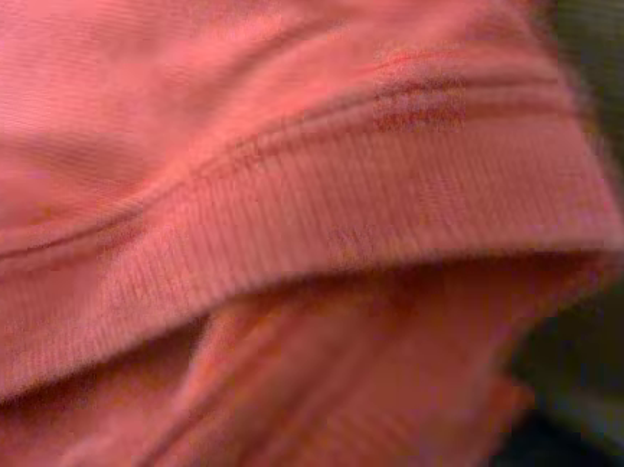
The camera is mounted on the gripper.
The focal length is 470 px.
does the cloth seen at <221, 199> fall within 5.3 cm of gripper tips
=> Yes
